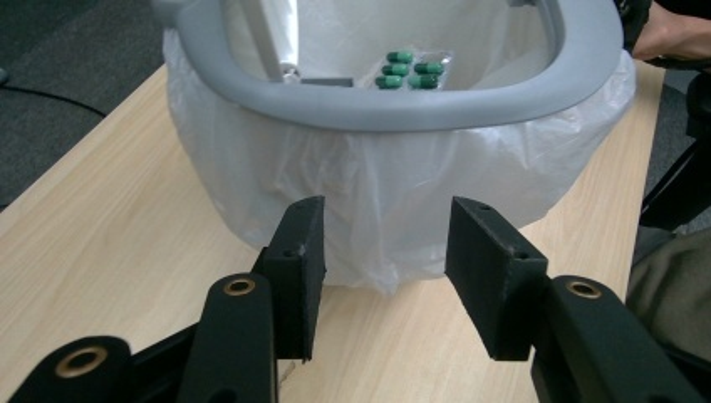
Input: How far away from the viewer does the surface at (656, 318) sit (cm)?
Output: Estimated at 43.5 centimetres.
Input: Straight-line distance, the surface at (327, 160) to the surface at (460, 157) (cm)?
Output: Around 5.6 centimetres, point to point.
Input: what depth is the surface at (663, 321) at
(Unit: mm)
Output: The depth is 426 millimetres.
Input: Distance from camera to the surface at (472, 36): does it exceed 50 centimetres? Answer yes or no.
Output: No.
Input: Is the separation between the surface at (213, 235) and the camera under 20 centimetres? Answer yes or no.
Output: No.
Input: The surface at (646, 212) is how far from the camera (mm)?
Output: About 641 millimetres from the camera.
